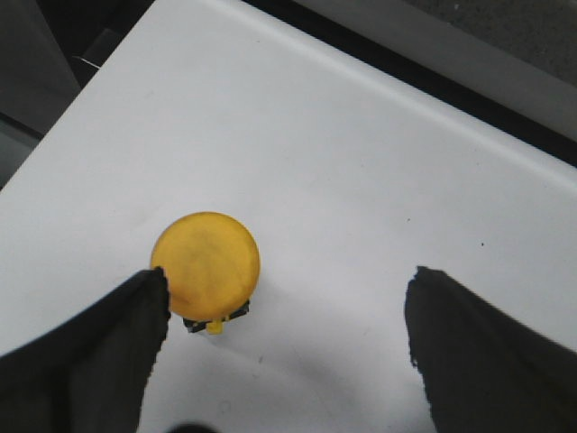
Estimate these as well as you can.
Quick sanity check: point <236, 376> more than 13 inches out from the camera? No.
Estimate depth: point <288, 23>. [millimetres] Approx. 288 millimetres.
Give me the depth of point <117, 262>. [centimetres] Approx. 22.1 centimetres.
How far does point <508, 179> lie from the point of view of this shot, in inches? Approx. 10.6 inches.
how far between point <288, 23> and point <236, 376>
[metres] Approx. 0.213 metres.
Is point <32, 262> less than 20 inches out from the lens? Yes.
